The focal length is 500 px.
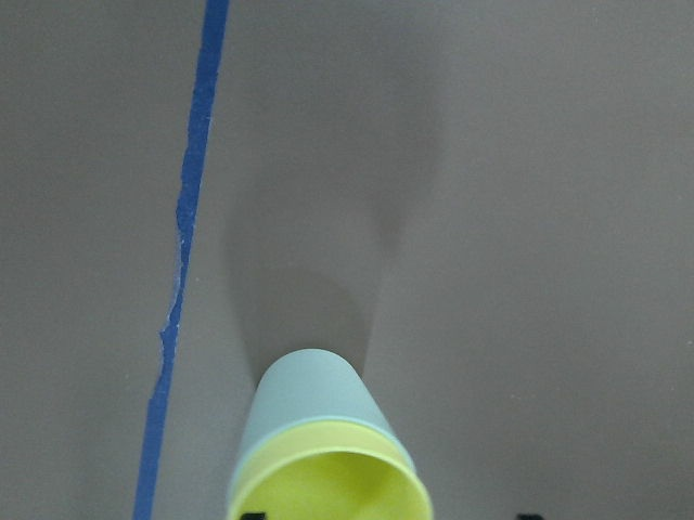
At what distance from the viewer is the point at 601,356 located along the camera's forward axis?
0.30m

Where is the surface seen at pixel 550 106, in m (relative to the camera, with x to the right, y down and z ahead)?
(0.105, -0.078, 0.258)

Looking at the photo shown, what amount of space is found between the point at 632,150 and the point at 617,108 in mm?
25

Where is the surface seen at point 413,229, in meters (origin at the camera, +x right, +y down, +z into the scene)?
(0.035, -0.016, 0.266)

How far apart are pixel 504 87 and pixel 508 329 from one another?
5.28 inches

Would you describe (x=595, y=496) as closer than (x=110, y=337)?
No

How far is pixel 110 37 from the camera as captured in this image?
0.23 metres

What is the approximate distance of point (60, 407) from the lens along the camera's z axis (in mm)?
269

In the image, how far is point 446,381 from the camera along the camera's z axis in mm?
293

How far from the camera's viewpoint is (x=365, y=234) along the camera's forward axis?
26.4cm

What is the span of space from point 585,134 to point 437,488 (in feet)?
0.74

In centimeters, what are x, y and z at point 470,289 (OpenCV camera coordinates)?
(6.9, 1.8, 28.0)

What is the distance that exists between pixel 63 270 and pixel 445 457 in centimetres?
24.0

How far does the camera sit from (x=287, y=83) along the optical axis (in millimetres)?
239

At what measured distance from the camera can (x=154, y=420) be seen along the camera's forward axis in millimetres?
278

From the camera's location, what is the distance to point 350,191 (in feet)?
0.84

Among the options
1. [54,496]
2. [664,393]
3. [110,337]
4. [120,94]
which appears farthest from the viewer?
[664,393]

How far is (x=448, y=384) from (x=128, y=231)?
0.639 ft

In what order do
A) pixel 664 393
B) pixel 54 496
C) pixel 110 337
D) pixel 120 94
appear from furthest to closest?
pixel 664 393 → pixel 54 496 → pixel 110 337 → pixel 120 94

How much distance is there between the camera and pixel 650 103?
0.26 m

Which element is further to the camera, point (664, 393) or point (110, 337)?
point (664, 393)

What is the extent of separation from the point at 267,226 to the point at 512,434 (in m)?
0.20
